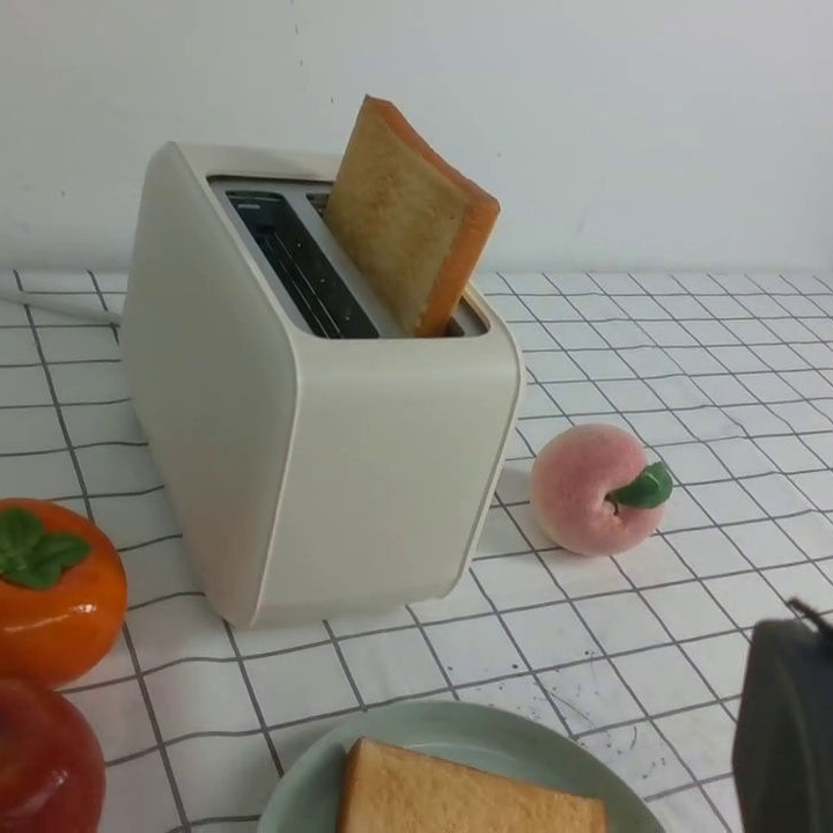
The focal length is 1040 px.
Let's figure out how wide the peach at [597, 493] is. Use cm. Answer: 7.5 cm
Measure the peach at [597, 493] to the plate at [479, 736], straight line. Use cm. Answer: 16.3 cm
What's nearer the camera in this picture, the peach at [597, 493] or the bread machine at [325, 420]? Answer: The bread machine
